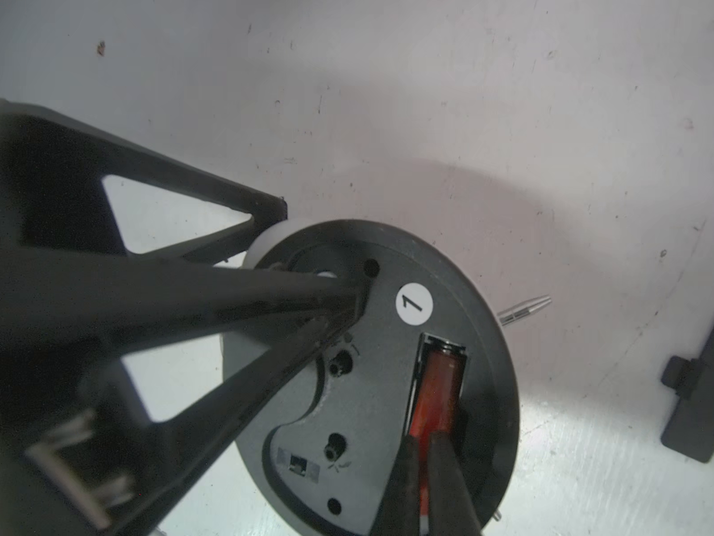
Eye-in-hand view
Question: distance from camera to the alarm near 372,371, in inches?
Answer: Maybe 4 in.

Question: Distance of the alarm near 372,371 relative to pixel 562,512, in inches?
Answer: Around 4 in.

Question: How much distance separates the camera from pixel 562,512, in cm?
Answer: Approximately 11 cm.

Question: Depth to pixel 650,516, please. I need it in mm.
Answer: The camera is 100 mm from pixel 650,516.

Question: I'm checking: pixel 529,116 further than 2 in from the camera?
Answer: yes

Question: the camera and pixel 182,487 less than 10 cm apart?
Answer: yes

